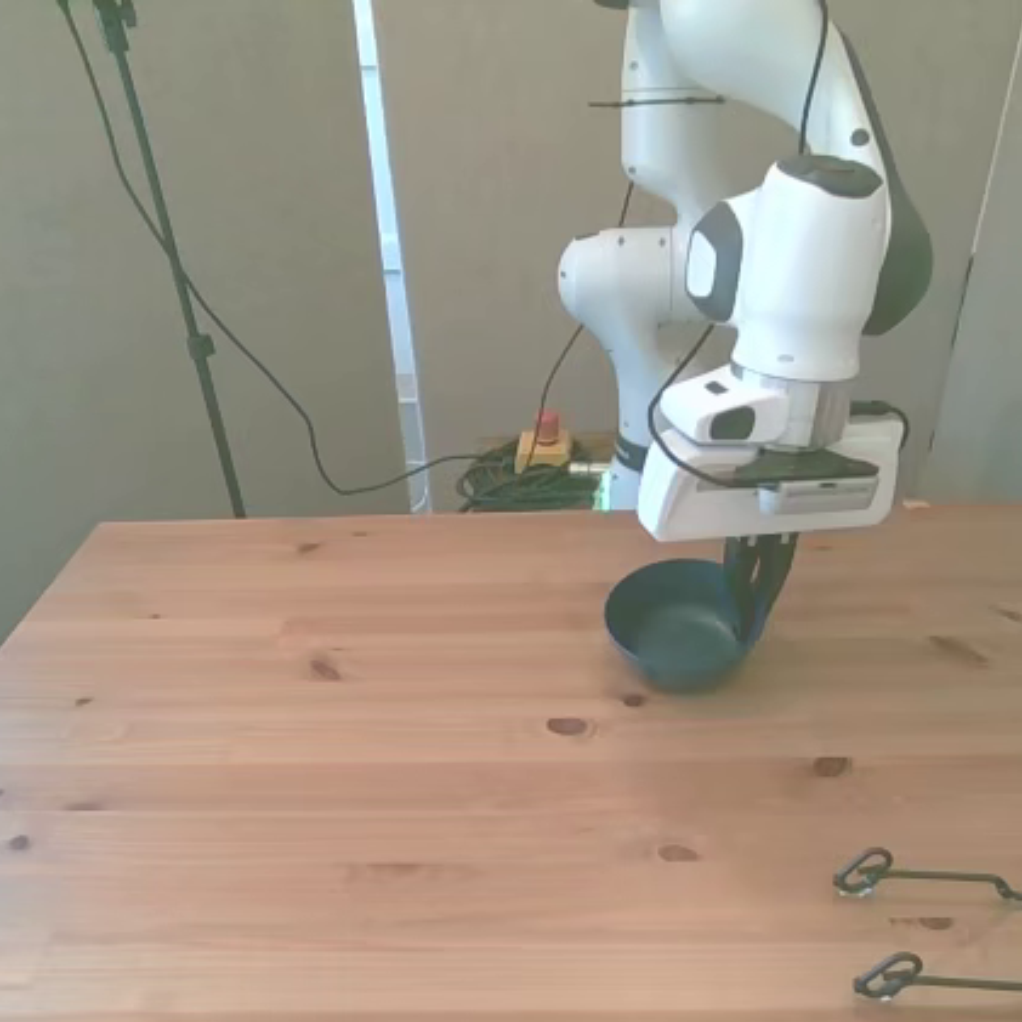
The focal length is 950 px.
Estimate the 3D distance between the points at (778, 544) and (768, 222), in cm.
23.6
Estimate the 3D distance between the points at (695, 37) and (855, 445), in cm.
34.4
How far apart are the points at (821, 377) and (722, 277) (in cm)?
10.1
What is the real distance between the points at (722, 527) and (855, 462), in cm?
11.1
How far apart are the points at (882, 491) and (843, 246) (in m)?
0.20
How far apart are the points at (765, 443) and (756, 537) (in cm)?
9.2
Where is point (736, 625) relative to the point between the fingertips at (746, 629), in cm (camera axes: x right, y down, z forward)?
-0.9, -0.4, -0.6
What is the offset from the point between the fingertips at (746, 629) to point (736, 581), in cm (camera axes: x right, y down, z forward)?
-1.4, -3.9, -2.9
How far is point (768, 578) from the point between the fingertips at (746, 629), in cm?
5.3
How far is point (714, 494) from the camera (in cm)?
67.8
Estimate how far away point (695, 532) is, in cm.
68.9
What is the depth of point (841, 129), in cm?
72.7
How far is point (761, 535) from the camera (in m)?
0.71
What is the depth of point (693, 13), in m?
0.73
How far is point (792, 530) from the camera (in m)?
0.72
